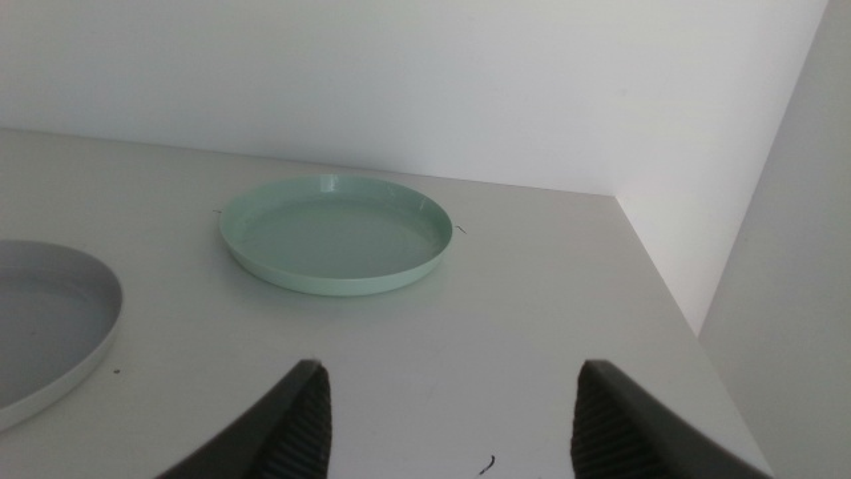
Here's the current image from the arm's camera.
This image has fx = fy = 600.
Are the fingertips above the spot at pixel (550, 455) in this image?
Yes

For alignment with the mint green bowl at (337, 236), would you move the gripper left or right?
Left

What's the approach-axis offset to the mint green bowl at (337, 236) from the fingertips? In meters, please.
About 0.366 m

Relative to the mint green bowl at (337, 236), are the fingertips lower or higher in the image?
Lower

